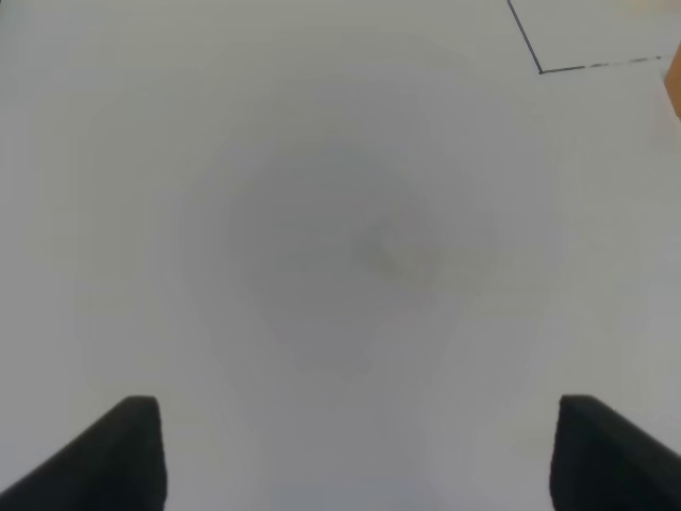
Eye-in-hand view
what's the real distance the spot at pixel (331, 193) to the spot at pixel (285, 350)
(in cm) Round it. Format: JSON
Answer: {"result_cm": 8}
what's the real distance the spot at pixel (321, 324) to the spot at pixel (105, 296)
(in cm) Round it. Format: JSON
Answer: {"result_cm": 9}
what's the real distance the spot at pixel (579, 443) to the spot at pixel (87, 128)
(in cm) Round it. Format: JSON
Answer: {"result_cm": 29}
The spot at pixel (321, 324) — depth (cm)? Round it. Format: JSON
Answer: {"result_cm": 26}
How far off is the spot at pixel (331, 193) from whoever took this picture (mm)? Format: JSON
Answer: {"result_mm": 299}
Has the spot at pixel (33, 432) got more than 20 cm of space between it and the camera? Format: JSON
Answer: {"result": true}
